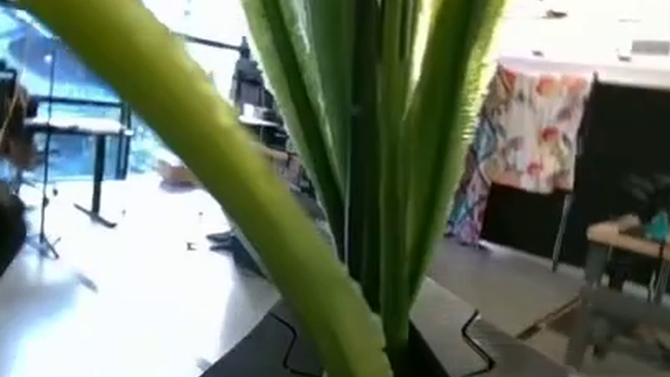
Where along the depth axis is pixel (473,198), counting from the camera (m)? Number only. 5.04
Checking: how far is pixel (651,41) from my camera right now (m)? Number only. 4.42
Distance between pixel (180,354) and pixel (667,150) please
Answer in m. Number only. 3.71
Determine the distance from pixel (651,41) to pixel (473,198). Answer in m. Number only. 1.92
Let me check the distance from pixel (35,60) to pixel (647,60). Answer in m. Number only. 4.80
